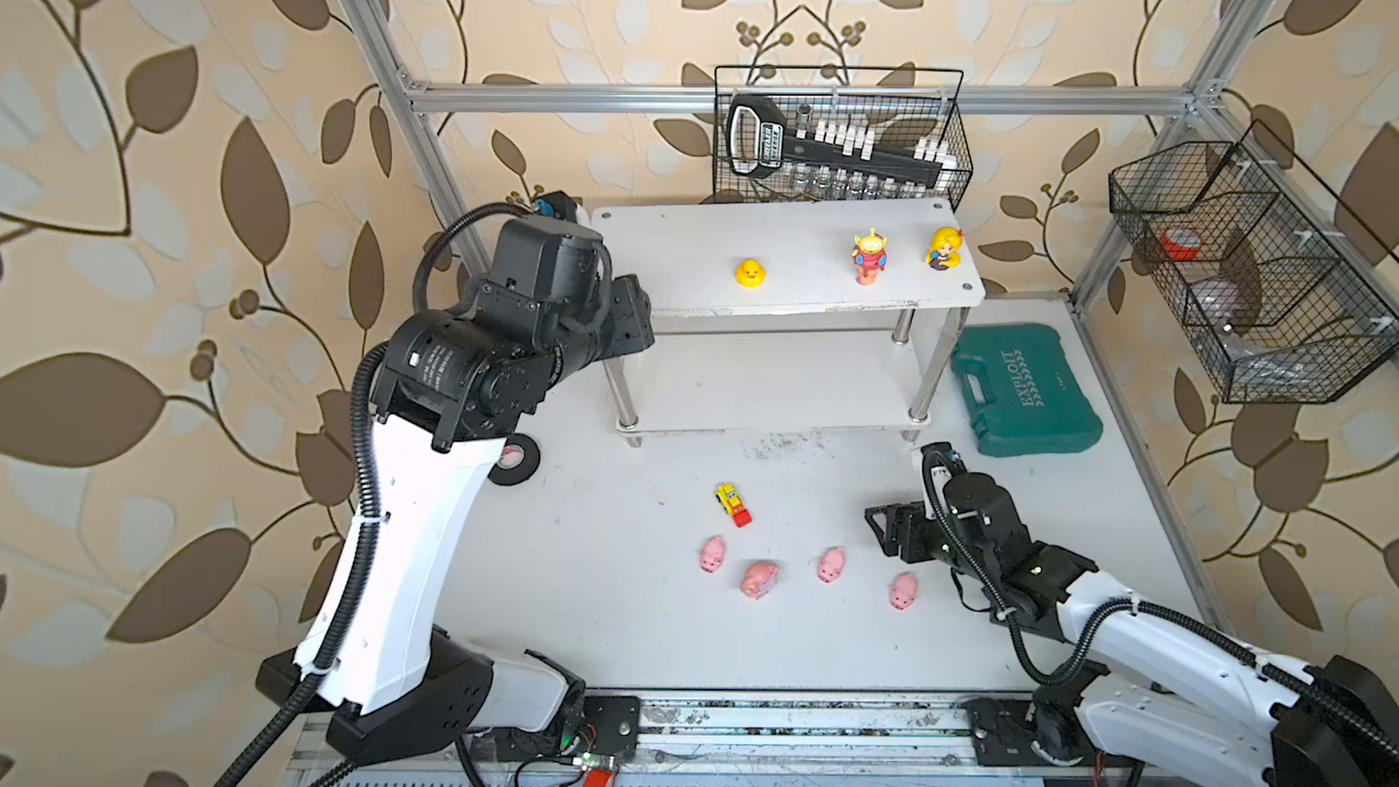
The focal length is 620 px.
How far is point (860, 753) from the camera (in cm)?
74.1
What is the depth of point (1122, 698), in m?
0.606
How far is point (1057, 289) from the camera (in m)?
1.241
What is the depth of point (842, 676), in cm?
79.3
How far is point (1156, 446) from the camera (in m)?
1.053
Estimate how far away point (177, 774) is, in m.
0.601
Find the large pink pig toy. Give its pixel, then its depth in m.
(756, 580), 0.824 m
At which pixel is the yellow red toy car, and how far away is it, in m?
(730, 496), 0.930 m
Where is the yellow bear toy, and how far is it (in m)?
(942, 252), 0.760 m
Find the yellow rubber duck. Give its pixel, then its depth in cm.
(749, 273), 73.9 cm
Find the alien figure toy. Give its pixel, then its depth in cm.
(870, 258), 71.7 cm
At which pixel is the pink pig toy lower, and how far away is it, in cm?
(901, 593), 83.8 cm
